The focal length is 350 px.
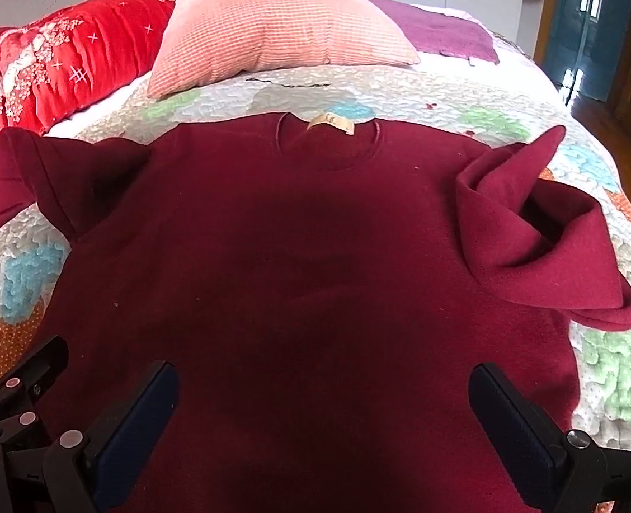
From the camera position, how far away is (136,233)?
23.5cm

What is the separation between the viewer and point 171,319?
0.184 metres

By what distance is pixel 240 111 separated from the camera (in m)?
0.386

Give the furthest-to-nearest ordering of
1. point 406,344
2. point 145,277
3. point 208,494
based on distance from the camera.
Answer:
point 145,277
point 406,344
point 208,494

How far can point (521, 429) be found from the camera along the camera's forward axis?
0.069m

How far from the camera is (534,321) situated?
0.567 ft

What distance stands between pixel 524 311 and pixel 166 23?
74.4 cm

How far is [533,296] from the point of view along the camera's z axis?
16.9 cm

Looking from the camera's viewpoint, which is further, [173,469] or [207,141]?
[207,141]

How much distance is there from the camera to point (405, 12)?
0.670m

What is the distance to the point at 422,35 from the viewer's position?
57.2 cm

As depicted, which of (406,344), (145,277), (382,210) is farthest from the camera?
(382,210)

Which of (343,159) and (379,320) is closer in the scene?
(379,320)

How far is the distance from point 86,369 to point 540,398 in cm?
25.1

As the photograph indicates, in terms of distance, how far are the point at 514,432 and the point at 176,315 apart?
0.577ft

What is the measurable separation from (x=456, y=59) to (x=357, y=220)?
530 mm

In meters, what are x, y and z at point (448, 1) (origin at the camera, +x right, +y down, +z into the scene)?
(0.703, -1.371, 1.378)

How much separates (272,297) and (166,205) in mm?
130

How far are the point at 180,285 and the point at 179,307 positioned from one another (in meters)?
0.017

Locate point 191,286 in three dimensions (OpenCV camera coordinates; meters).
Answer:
(-0.075, 0.018, 0.200)

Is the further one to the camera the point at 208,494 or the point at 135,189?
the point at 135,189

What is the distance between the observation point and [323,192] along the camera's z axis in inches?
10.33

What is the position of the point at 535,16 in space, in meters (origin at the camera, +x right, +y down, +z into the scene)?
(1.484, -1.657, 1.566)
